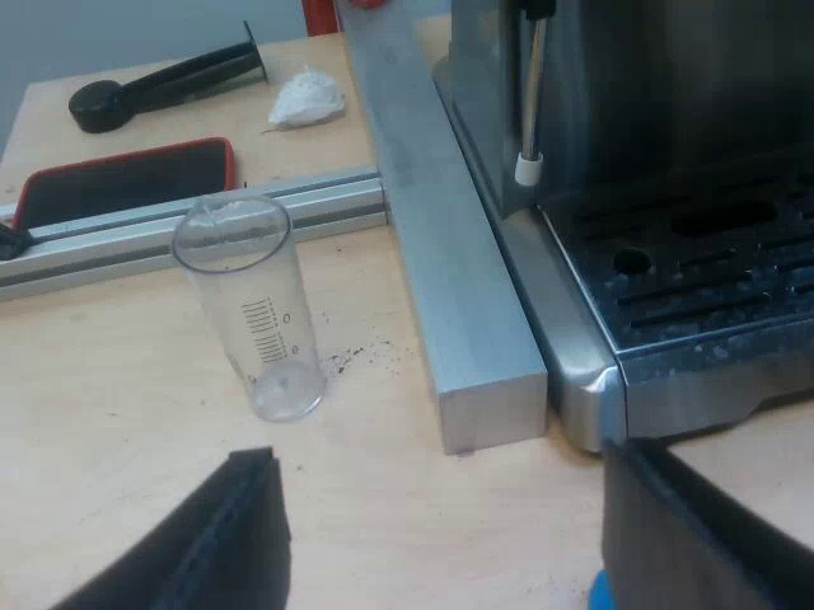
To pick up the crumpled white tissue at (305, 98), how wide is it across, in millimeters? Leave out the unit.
52

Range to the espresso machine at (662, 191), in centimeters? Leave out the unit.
42

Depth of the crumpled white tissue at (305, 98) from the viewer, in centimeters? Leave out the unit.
59

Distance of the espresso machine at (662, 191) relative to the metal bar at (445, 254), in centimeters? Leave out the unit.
12

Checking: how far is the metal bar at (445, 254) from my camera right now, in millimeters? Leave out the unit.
402

